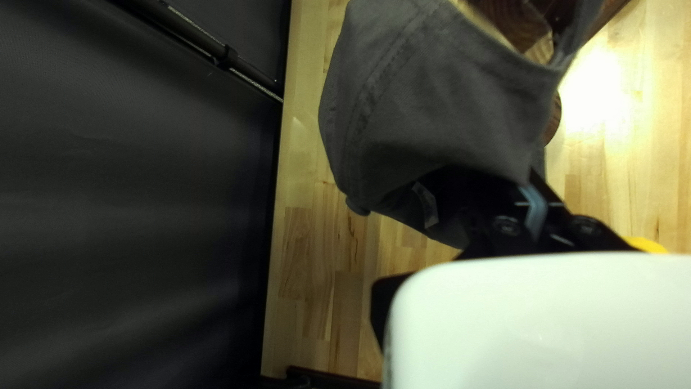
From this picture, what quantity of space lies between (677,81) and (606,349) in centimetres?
63.3

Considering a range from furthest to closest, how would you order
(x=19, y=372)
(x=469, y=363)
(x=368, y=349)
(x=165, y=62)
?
(x=368, y=349) → (x=165, y=62) → (x=19, y=372) → (x=469, y=363)

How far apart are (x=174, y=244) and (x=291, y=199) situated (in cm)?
18.9

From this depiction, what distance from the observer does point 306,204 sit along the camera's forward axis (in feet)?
2.022

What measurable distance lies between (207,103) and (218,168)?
0.102 m

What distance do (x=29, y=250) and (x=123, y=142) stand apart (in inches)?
5.26

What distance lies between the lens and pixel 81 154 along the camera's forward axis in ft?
1.211

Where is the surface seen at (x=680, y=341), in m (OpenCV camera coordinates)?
(0.055, 0.025, 0.062)

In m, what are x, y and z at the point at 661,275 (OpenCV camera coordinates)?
(0.062, 0.017, 0.073)

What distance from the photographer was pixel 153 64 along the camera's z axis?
1.403 feet

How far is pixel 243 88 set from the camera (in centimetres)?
57.5

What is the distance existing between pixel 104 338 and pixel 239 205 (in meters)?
0.276

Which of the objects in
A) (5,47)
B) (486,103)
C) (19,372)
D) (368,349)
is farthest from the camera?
(368,349)

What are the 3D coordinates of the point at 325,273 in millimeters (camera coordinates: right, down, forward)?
(-26, 136, 603)

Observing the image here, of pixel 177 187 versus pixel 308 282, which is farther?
pixel 308 282

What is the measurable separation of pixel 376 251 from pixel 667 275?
521 millimetres

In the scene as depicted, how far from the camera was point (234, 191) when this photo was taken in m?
0.631

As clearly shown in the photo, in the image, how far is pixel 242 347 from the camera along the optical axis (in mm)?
754

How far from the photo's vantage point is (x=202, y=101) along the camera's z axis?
1.677 feet

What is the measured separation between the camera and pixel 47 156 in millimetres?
339

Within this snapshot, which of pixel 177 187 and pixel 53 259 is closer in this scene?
pixel 53 259

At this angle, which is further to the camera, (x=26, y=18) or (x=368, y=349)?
(x=368, y=349)

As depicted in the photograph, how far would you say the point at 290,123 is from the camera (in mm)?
630
